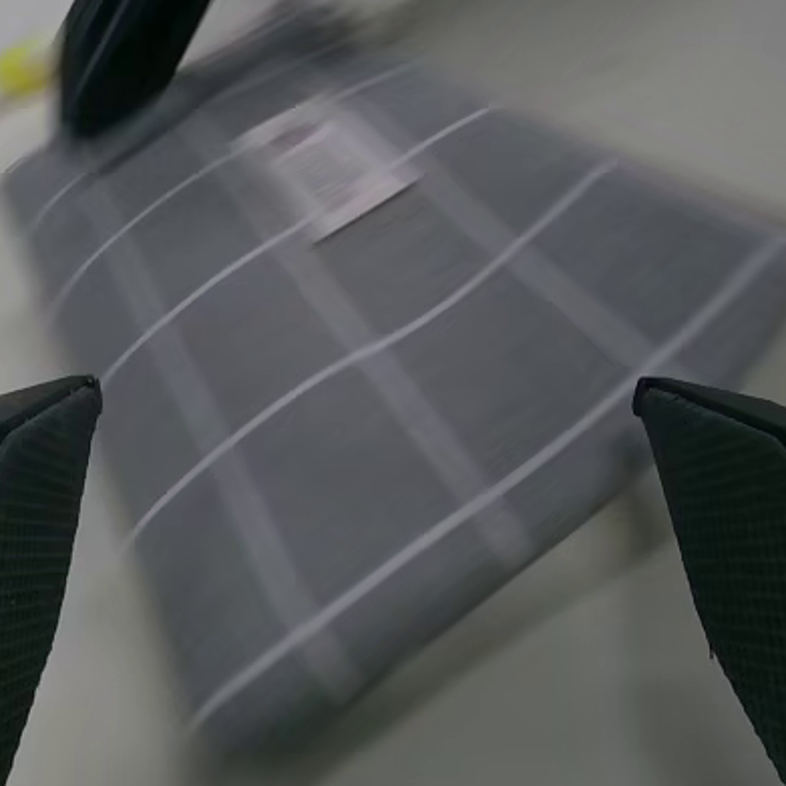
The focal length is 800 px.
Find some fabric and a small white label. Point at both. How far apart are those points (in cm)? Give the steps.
Fabric: pixel (364, 415), depth ≈ 14.1 cm
Small white label: pixel (332, 167), depth ≈ 19.4 cm
Gap across the image ≈ 5.5 cm
Depth gap = 19.4 - 14.1 = 5.3 cm
Total distance = √(gap across the image² + depth gap²) = √(5.5² + 5.3²) = 7.6 cm
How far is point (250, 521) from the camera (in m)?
0.136
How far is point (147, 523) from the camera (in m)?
0.148
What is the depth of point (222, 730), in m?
0.118
